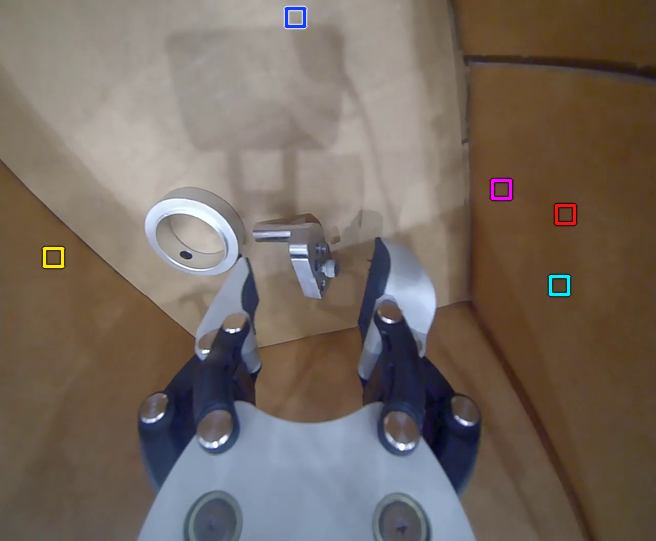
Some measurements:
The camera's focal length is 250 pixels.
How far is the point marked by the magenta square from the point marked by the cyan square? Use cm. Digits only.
4.2
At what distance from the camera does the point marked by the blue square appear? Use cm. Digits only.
8.3
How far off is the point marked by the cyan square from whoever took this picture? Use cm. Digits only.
7.5
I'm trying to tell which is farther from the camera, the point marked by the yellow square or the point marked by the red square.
point marked by the yellow square
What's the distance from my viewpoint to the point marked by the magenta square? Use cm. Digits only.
9.3
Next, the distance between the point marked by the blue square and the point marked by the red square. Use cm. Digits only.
11.0
